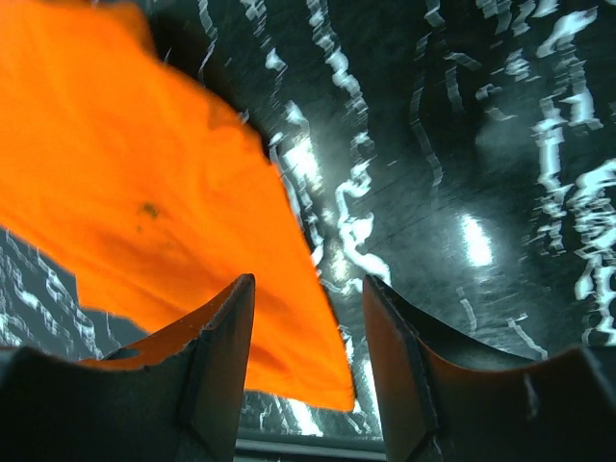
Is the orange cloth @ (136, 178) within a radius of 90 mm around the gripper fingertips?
no
